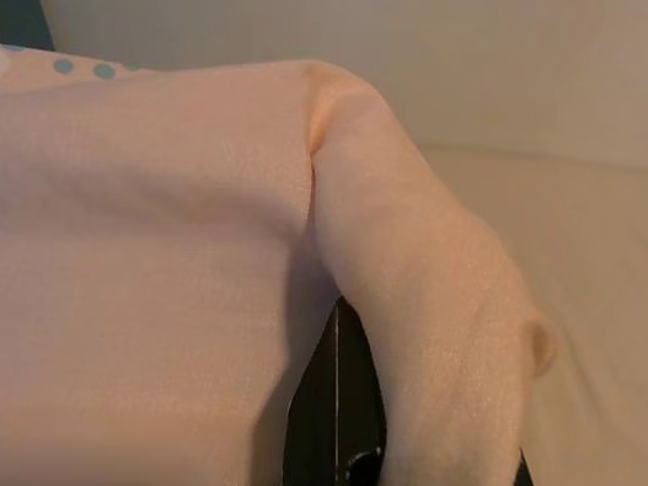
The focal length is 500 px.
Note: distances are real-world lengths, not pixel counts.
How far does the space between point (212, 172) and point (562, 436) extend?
0.492 metres

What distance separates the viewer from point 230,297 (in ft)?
0.354

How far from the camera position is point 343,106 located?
0.404 feet

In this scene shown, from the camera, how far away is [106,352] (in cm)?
10.2

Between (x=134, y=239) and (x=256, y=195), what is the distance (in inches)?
1.15

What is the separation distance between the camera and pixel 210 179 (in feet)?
0.345

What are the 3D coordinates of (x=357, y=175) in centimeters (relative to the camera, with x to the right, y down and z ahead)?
(0.7, -1.3, 10.0)

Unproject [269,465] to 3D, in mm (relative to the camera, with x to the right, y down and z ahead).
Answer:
(-9, 38, 88)

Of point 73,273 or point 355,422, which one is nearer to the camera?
point 355,422

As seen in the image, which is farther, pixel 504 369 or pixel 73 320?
pixel 73 320

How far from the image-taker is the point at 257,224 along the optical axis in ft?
0.357

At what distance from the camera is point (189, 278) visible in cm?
10.9

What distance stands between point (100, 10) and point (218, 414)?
3.043 feet

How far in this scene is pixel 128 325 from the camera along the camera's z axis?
4.13 inches

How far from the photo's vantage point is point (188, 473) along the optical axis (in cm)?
8.8

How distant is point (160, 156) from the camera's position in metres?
0.104

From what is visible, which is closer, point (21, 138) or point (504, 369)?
point (504, 369)

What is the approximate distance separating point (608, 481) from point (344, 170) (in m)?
0.478

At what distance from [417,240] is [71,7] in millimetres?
960

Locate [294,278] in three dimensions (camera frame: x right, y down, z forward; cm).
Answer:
(-0.6, 0.8, 10.7)

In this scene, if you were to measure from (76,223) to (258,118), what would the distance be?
4.5cm
